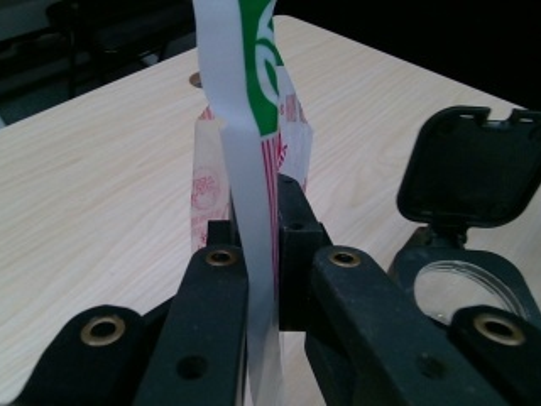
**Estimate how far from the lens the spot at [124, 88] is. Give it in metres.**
I'd estimate 0.475 metres.

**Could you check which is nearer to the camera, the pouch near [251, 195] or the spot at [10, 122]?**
It looks like the pouch near [251, 195] is nearer.

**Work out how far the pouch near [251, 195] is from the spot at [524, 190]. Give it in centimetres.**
Looks like 21.1 centimetres.

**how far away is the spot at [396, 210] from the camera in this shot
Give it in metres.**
0.363 metres, roughly.

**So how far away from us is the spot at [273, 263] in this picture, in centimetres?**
That's 7.8 centimetres.

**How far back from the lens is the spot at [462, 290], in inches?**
About 9.1 inches from the camera.

